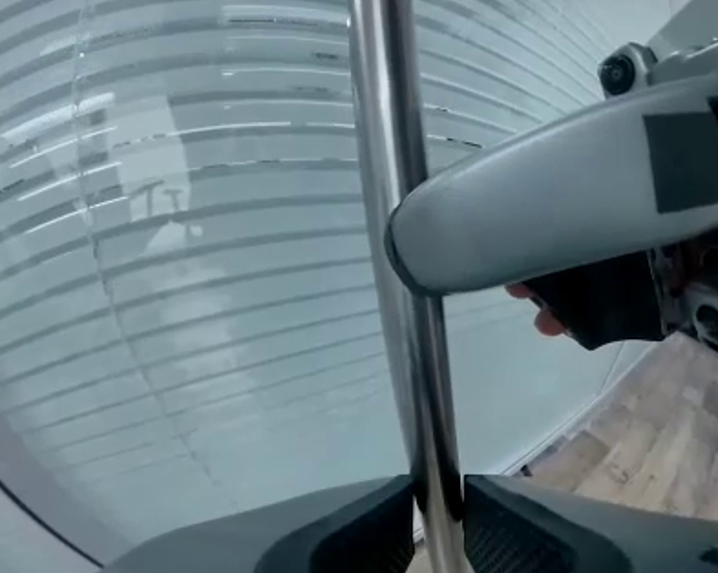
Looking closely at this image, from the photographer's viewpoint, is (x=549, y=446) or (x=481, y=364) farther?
(x=549, y=446)

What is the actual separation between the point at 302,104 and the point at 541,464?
2.547 feet

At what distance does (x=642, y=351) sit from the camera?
0.737 m

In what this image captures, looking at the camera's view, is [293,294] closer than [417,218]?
No

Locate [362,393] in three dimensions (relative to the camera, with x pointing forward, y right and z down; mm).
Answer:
(262, 0, 105)

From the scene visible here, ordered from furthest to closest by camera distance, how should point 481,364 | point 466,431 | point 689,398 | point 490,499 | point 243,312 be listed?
point 689,398, point 466,431, point 481,364, point 243,312, point 490,499

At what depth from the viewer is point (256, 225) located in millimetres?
187

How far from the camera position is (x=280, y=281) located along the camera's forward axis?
0.668 feet

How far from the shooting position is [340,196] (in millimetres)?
200

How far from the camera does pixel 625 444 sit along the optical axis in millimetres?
442

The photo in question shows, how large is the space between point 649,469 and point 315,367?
866 millimetres

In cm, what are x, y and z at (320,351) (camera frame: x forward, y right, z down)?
(23.2, -3.3, 5.3)

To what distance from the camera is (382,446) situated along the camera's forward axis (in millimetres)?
295

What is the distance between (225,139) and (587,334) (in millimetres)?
224

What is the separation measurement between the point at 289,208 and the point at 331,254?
4.3cm

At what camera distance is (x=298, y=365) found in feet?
0.748

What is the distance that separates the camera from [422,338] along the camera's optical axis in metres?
0.084

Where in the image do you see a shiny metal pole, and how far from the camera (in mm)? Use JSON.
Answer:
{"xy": [406, 294], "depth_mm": 85}
